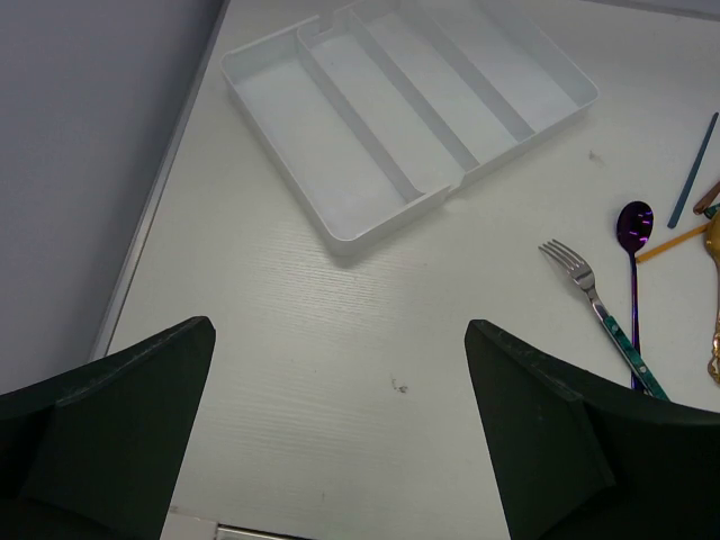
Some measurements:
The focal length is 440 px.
Tell me which way, left or right, the TCP should go for the teal-handled silver fork seen at (x=596, y=309). Right, I think.
State the distance between the gripper fingertips and the purple spoon seen at (x=631, y=250). Roughly 44.1 cm.
Ignoring left-right and up-down, how far ahead of the fingers along the gripper's axis is the teal-handled silver fork seen at (x=596, y=309)? 17.5 cm forward.
